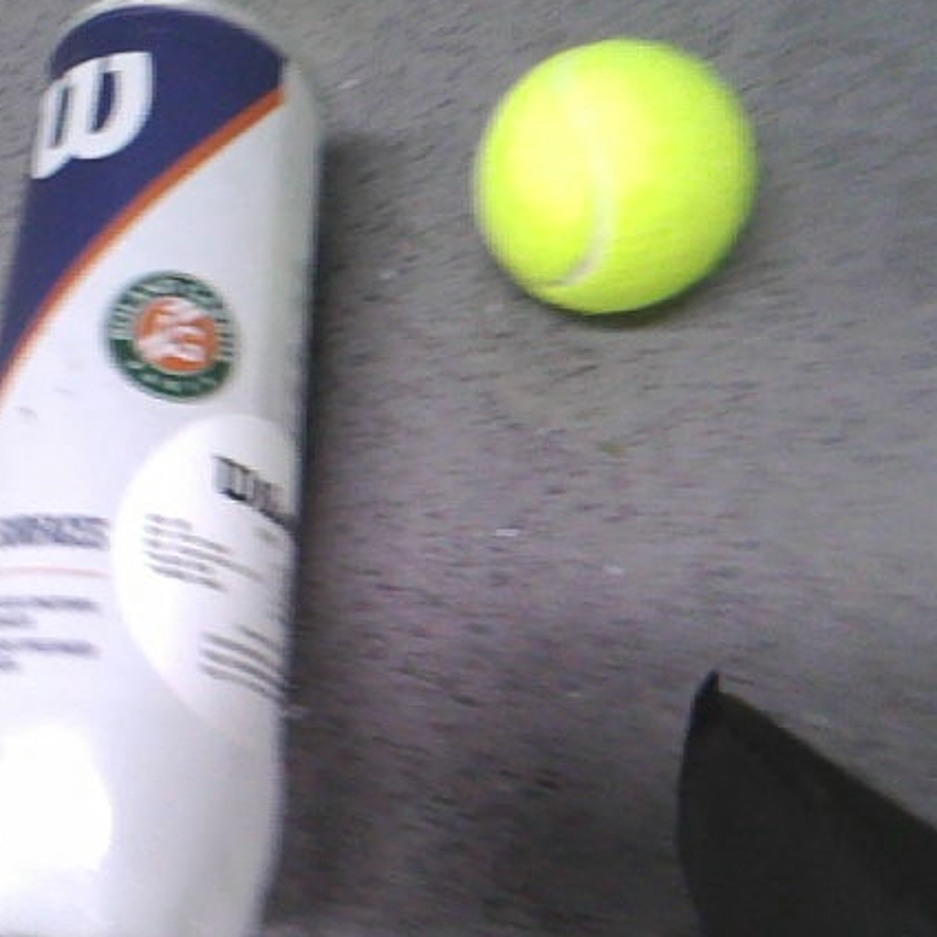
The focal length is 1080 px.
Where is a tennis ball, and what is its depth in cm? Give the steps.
Location: (616, 157)
Edge pixels: (475, 176), (755, 176)
Apparent size = 755 - 475 = 280 px
True size ~ 6.7 cm
Distance = focal length * true size / apparent size = 1080 * 6.7 / 280 = 25.8 cm
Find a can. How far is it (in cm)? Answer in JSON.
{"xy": [111, 631], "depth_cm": 19.9}
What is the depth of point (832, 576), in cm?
26.6
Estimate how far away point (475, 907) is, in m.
0.242
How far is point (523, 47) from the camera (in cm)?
34.1
